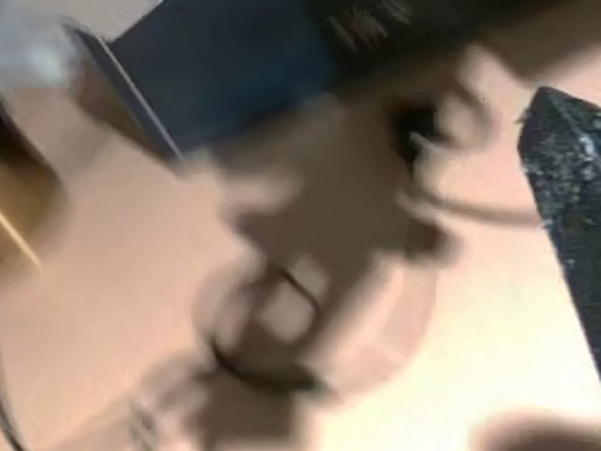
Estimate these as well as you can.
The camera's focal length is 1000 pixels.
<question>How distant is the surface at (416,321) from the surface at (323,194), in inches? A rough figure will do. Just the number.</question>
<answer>4</answer>
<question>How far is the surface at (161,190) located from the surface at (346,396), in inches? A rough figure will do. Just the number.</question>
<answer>9</answer>
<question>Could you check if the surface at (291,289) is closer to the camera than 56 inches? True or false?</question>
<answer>true</answer>
